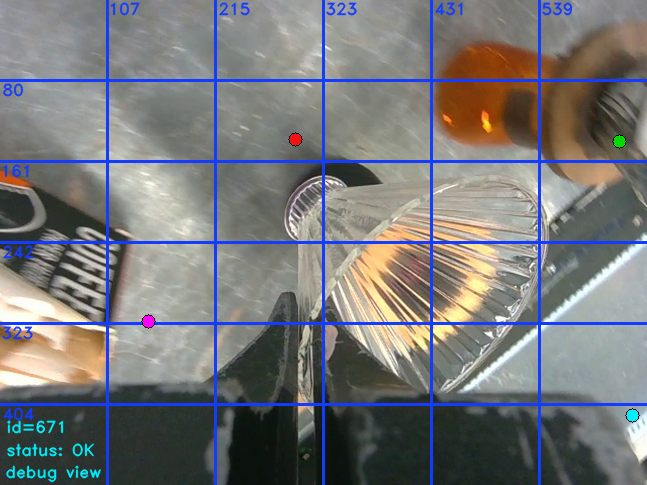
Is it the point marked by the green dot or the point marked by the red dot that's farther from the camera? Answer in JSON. {"result": "point marked by the red dot"}
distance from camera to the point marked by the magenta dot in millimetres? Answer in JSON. {"result_mm": 375}
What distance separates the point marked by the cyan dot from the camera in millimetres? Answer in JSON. {"result_mm": 720}
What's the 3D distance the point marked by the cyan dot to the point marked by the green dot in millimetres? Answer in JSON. {"result_mm": 673}
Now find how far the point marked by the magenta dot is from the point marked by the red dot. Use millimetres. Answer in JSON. {"result_mm": 201}
